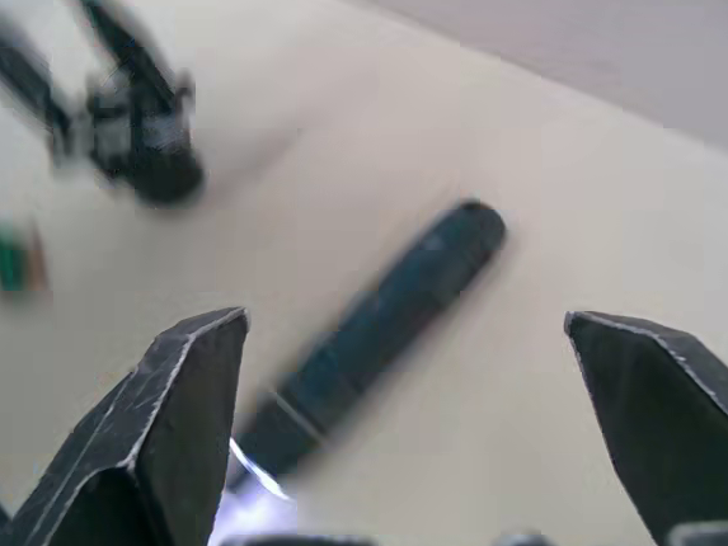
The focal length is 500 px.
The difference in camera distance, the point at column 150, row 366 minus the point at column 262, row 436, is -15 cm.
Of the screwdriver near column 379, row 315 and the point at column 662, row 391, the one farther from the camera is the screwdriver near column 379, row 315.
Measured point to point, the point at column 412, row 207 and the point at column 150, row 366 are 21 cm apart.
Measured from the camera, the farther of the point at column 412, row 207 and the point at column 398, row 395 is the point at column 412, row 207.
